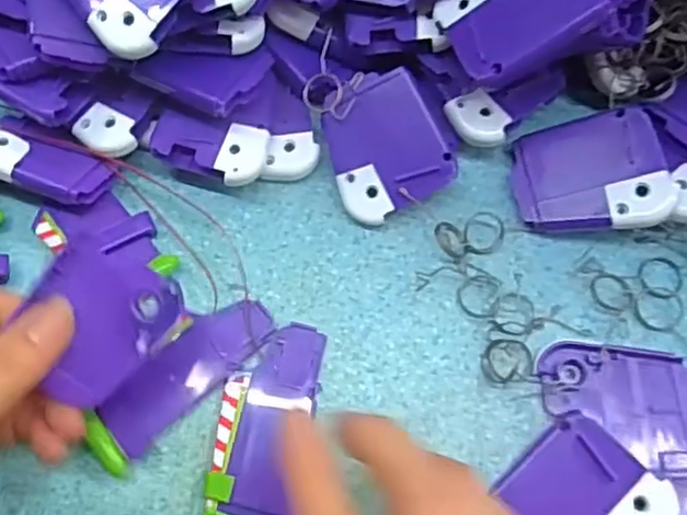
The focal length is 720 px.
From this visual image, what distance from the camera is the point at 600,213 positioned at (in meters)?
0.318

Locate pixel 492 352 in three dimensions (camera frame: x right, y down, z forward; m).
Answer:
(0.062, 0.039, 0.317)

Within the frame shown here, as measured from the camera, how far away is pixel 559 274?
32.8 centimetres

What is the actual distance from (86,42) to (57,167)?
61 mm

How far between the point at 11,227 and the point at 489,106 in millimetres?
228

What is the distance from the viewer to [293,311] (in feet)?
1.050

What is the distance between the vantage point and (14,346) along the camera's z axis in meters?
0.255

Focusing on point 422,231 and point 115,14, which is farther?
point 422,231

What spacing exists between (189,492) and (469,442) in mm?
116

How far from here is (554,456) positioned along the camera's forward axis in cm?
29.6

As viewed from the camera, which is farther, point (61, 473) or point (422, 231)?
point (422, 231)

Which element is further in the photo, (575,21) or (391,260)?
(391,260)

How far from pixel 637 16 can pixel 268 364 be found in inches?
8.30

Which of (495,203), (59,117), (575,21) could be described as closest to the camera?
(575,21)

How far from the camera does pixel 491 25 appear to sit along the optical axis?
0.946ft

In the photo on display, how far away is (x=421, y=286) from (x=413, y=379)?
4.1 cm

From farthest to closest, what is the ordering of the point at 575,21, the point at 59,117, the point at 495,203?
the point at 495,203 → the point at 59,117 → the point at 575,21

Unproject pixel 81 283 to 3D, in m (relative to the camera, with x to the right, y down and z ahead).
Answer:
(-0.101, 0.009, 0.271)

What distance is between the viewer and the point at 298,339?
0.311m

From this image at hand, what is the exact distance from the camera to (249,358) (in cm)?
30.8

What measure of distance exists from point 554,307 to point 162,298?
16.8 centimetres

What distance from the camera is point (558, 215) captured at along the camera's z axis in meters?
0.324

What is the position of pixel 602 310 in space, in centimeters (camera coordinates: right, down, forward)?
(11.0, 2.1, 32.3)
